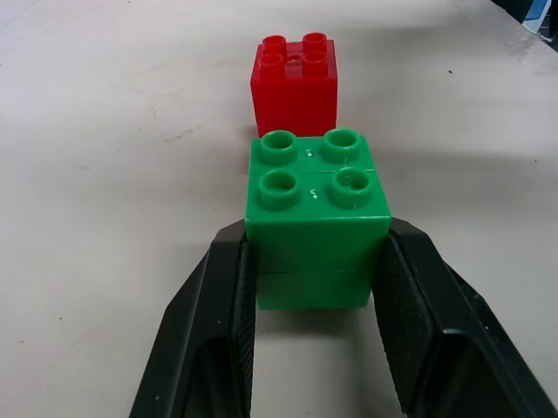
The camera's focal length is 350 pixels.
Based on this photo, what's the distance between the red cube at (294,84) and the green cube at (315,218)? Answer in meters. Round it.
Approximately 0.07 m.
Check which of the surface at (518,37) and the surface at (370,358) is farther from the camera.
The surface at (518,37) is further away.
Looking at this photo, would you say the green cube at (315,218) is nearer to the camera than the red cube at (294,84)? Answer yes or no.
Yes
depth of the surface at (241,232)
Answer in meters. Round it.
0.08 m or so.
What's the distance from my viewpoint to the surface at (448,273)? Answer in meters. Round it.
It's 0.07 m away.
In terms of depth, which comes first from the camera: the surface at (131,126) or the surface at (200,168)?
The surface at (200,168) is closer.
Estimate how far from the lens the surface at (400,373) is. Answer in meters. Round it.
About 0.07 m.
